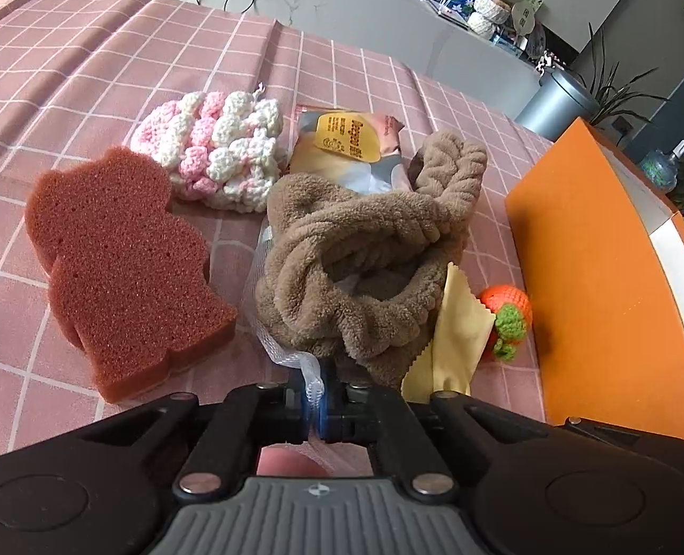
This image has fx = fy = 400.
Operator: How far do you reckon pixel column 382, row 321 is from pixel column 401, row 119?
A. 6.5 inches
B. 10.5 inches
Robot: B. 10.5 inches
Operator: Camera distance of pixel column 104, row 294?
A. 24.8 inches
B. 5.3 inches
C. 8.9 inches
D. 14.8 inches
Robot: B. 5.3 inches
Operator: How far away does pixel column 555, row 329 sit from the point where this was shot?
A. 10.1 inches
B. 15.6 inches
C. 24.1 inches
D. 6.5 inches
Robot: A. 10.1 inches
